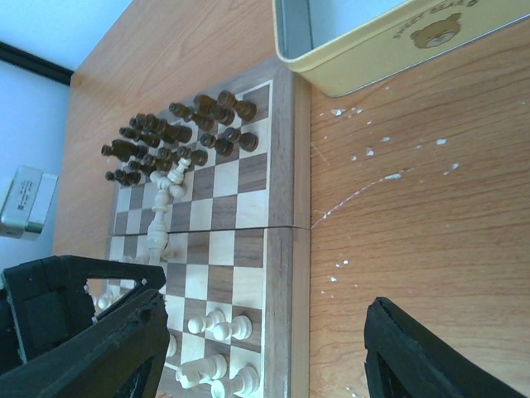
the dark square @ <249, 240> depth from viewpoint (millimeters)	249
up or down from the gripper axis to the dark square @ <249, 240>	down
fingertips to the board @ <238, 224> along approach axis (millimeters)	151
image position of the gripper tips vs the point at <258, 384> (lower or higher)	higher
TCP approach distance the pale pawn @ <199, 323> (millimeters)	97
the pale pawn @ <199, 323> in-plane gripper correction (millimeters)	left 50 and down 119
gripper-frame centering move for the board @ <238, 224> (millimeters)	left 25 and down 67
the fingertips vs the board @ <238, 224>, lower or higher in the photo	lower
